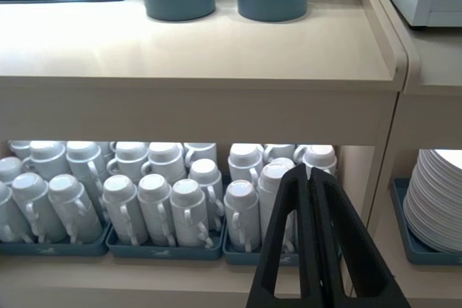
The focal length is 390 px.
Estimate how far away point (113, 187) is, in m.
0.829
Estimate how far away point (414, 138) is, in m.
0.552
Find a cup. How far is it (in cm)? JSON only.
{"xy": [155, 190], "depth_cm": 83.2}
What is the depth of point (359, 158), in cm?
68.1
